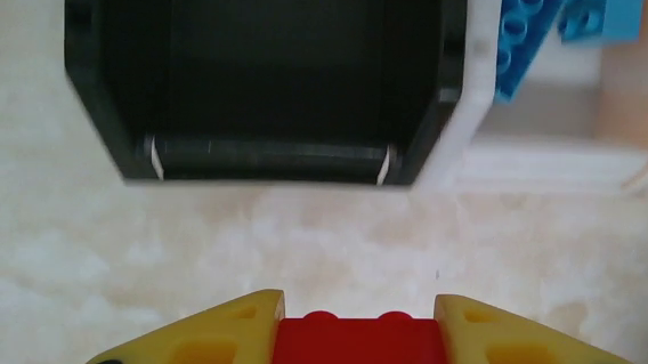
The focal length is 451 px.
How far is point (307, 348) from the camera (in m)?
0.072
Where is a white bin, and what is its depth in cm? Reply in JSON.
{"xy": [549, 151], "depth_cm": 19.4}
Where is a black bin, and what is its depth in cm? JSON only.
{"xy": [114, 103], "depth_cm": 14.3}
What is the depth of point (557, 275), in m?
0.251
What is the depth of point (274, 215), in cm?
22.1
